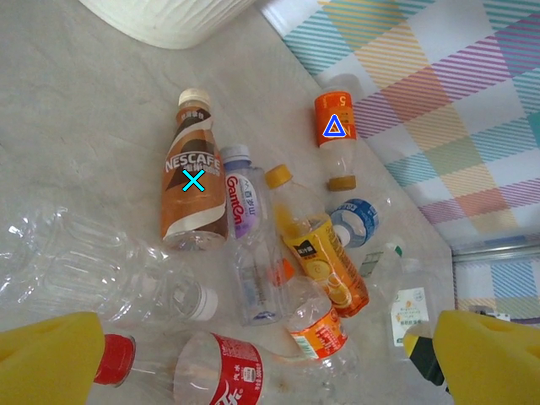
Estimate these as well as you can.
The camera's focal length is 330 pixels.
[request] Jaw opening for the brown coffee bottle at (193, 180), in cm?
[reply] Roughly 5.2 centimeters
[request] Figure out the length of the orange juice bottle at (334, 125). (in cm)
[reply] Roughly 15.6 centimeters
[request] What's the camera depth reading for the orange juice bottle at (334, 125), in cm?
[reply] Roughly 50.0 centimeters
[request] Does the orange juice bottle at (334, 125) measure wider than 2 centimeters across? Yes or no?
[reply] Yes
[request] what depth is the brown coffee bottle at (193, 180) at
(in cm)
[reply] Roughly 27.6 centimeters
